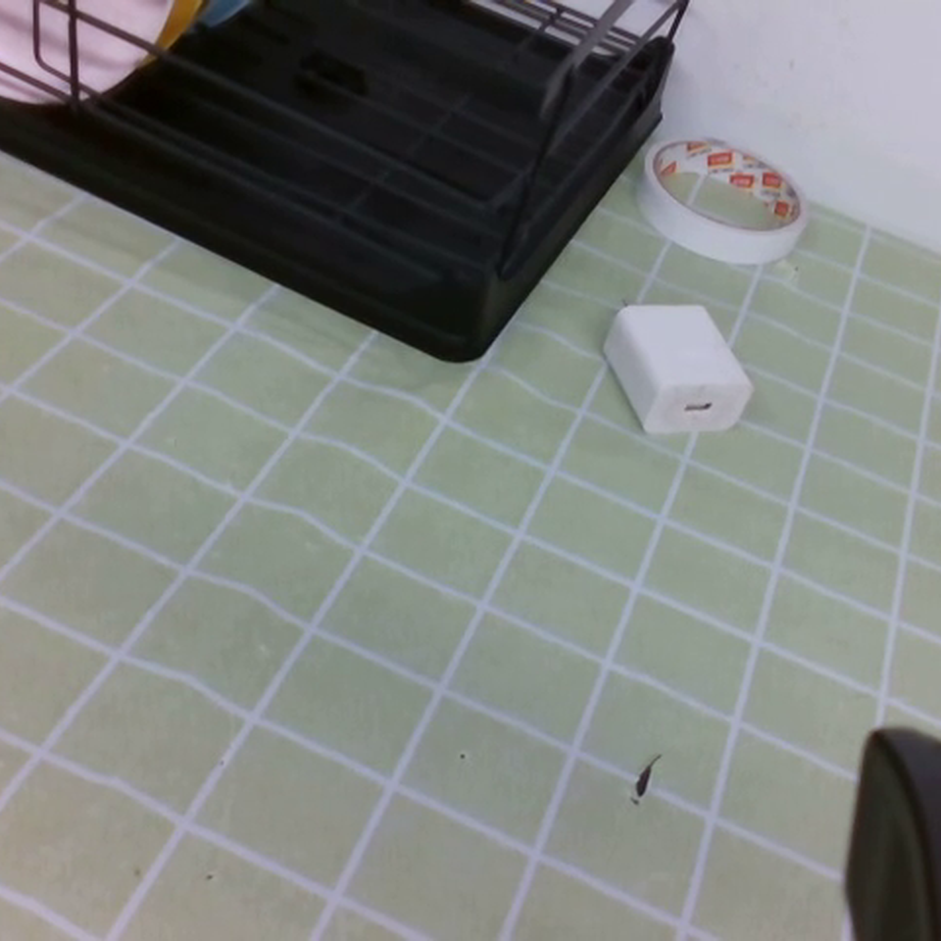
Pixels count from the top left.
Which direction, right or left, would a robot push the rack at (400, 157) to get it to the white block at (683, 381)?
A: left B: right
B
In this photo, with respect to the rack at (400, 157), does the tape roll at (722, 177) appear left or right?
A: right B: left
A
Considering only the image's vertical axis, to reach the white block at (683, 381), which way does the tape roll need to move?
A: up B: down
B
Is the width of the white block at (683, 381) small enough for fingers that open to 100 mm?
A: Yes B: No
A
